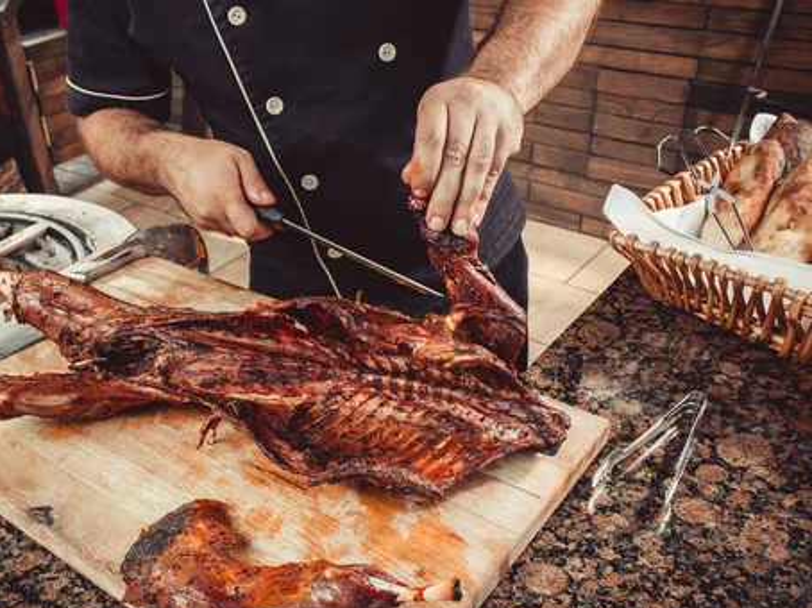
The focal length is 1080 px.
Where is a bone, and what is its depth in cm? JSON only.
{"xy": [422, 591], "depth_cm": 92.4}
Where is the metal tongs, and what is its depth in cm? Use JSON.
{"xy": [653, 446], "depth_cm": 107.1}
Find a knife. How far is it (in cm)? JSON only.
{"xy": [347, 253], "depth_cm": 119.6}
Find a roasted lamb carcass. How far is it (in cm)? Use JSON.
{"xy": [287, 372], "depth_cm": 114.6}
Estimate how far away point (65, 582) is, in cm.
105.3
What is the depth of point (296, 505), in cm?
107.3
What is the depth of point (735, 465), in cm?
105.5
